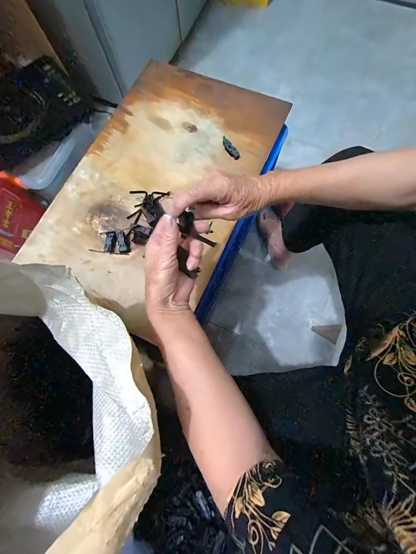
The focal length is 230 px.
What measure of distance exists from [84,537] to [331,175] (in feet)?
1.44

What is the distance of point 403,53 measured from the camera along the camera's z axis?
94.3 cm

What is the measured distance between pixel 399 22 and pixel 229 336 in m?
1.49

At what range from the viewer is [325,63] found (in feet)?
3.41

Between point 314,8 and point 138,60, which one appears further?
point 314,8

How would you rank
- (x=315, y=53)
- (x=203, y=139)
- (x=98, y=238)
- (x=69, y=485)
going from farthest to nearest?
(x=315, y=53) → (x=203, y=139) → (x=98, y=238) → (x=69, y=485)

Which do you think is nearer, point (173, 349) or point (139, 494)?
point (139, 494)

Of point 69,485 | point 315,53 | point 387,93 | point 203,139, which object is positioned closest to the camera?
point 69,485

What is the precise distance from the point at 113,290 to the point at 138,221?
0.16 meters

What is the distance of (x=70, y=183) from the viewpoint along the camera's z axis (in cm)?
52.9

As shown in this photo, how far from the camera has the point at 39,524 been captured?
0.968 ft

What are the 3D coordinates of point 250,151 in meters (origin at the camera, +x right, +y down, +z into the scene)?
(0.099, -0.291, 0.529)

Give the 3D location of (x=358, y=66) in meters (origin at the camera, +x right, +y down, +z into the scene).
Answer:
(0.670, -0.939, 1.014)

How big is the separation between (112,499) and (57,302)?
223 mm

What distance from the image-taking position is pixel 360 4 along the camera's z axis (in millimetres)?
1022

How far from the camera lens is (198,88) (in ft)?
1.85

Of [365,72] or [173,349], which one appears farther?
[365,72]

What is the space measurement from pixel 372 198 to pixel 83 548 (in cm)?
46.2

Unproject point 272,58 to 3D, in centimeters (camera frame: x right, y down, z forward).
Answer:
(30.3, -102.5, 106.7)

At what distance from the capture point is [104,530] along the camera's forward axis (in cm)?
17.8

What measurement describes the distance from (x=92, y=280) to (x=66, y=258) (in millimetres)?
76

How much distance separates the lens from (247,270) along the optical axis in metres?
0.79

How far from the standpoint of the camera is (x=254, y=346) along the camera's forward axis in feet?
2.35
